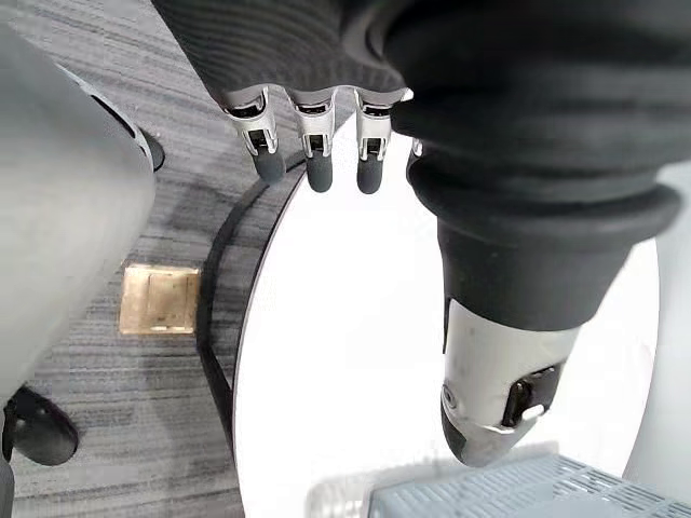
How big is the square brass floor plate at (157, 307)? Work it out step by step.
Physical size ≈ 10.8 cm
Opposite edges: (156, 334), (161, 267)
Size in pixels = sqrt((161 - 156)^2 + (334 - 267)^2) = 67 px
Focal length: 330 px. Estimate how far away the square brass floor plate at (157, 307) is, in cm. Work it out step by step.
Distance from the camera = focal length * physical size / size in pixels = 330 * 10.8 / 67 = 53.2 cm
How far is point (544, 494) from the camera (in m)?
0.32
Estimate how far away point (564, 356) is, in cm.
7.3
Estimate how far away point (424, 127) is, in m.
0.06
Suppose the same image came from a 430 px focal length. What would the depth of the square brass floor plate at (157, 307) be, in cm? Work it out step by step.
Distance from the camera = focal length * physical size / size in pixels = 430 * 10.8 / 67 = 69.3 cm
